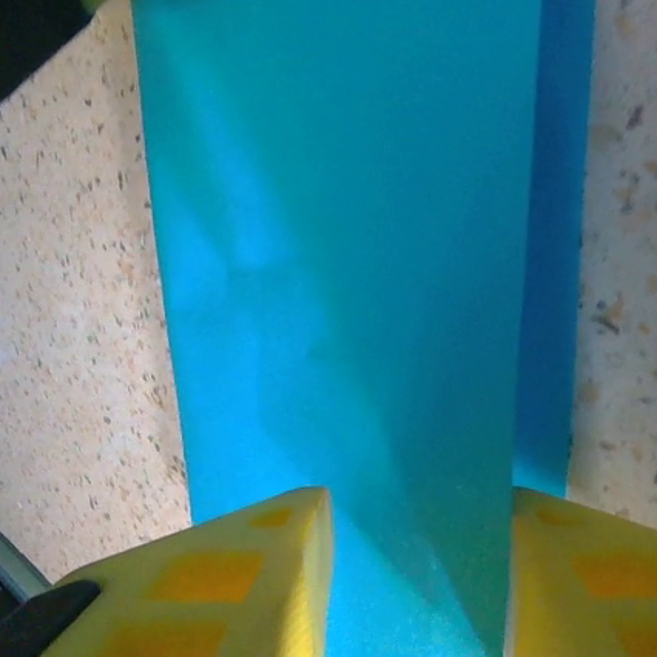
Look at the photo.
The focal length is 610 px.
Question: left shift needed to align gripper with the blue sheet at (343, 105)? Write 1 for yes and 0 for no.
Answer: 1

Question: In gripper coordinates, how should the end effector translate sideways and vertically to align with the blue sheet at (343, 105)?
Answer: 11 millimetres to the left, 56 millimetres up

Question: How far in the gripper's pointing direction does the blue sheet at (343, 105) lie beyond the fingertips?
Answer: Approximately 34 millimetres

